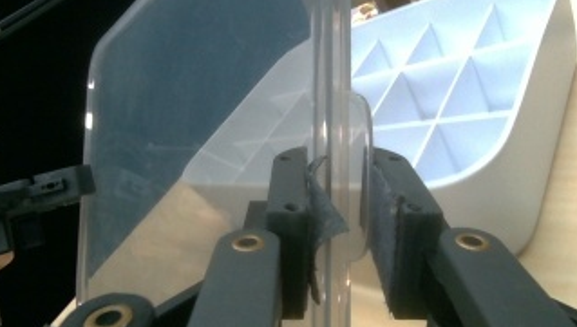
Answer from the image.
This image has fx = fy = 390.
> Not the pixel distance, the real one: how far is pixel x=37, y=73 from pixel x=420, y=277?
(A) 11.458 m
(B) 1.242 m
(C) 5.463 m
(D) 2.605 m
(B) 1.242 m
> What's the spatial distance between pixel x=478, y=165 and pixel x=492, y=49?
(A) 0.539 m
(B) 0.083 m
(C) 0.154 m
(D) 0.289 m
(C) 0.154 m
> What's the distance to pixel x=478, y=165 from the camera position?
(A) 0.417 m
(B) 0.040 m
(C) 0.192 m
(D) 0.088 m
(C) 0.192 m
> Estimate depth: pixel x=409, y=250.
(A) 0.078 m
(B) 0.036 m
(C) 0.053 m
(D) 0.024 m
(A) 0.078 m
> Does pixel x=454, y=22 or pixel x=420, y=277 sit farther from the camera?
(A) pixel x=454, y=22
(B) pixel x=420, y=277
(A) pixel x=454, y=22
